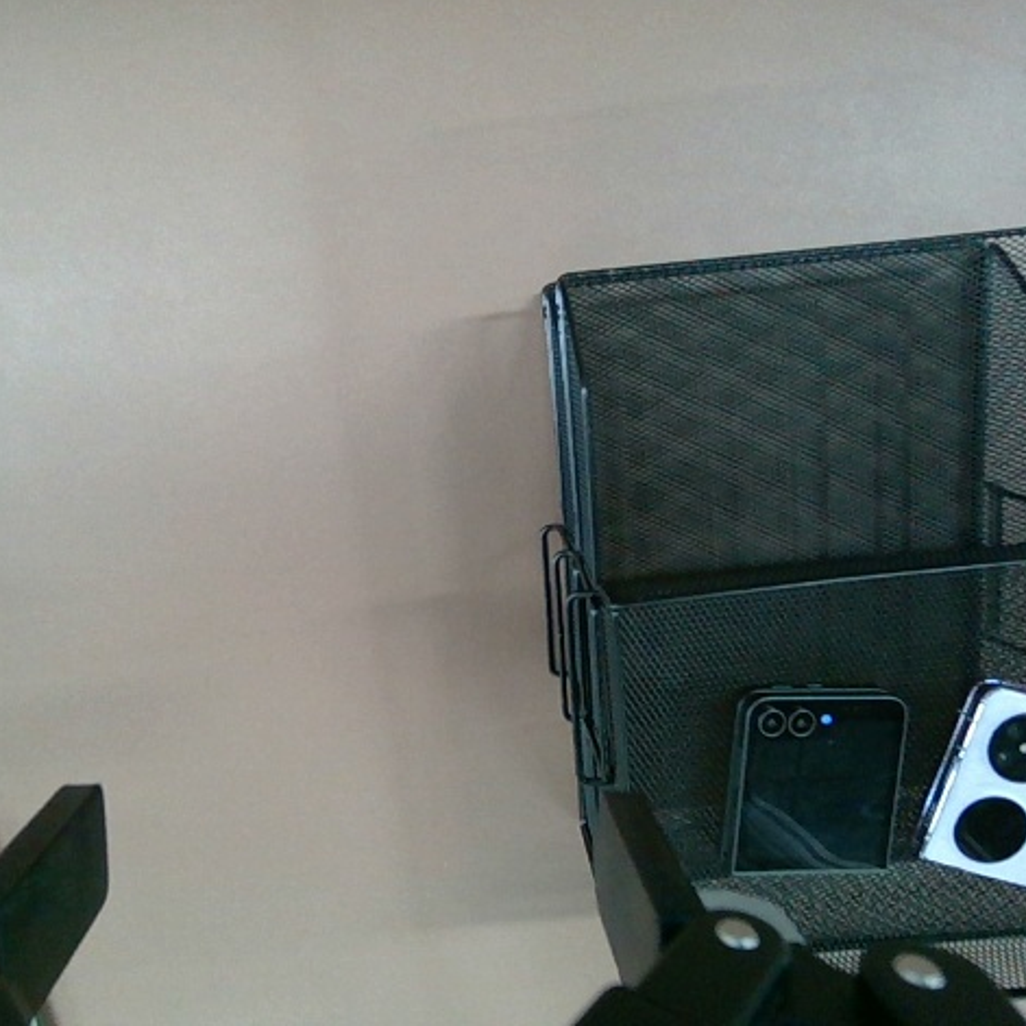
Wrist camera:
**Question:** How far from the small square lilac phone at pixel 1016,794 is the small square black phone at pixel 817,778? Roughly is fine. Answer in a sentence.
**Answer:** A string stretched from the small square black phone at pixel 817,778 to the small square lilac phone at pixel 1016,794 would measure 9 cm.

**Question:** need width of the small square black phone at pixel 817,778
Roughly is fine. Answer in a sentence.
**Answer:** A gripper closing on the small square black phone at pixel 817,778 needs an opening of about 8 cm.

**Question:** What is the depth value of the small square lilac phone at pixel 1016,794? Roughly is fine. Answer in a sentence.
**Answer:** The distance from the camera to the small square lilac phone at pixel 1016,794 comes out to 37 cm.

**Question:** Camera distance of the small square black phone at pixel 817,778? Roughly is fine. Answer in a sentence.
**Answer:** The distance from the camera to the small square black phone at pixel 817,778 is 37 cm.

